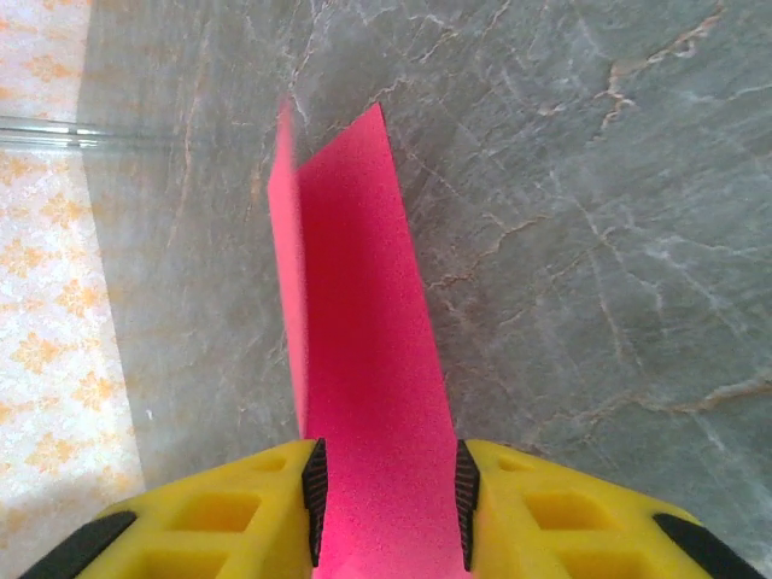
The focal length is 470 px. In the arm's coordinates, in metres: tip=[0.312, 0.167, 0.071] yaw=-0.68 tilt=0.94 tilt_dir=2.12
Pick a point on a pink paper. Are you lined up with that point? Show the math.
Pink paper: at (360, 338)
Where the gripper would land if it went straight down: (554, 394)
Offset right in the image ~ -0.086 m
Offset up in the image ~ -0.003 m
Image right, in the arm's axes = (cos(yaw), sin(yaw)) = (cos(-0.68), sin(-0.68)) = (0.778, -0.629)
Image up, in the arm's axes = (-sin(yaw), cos(yaw)) = (0.629, 0.778)
Move = offset right * image right + offset up * image up = -0.086 * (0.778, -0.629) + (-0.003) * (0.629, 0.778) = (-0.069, 0.052) m
New position = tip + move = (0.312, 0.167) + (-0.069, 0.052) = (0.243, 0.219) m
Length of the move = sqrt((-0.069)**2 + 0.052**2) = 0.086 m
Lined up (within 0.02 m)? 0.086 >= 0.02, so no
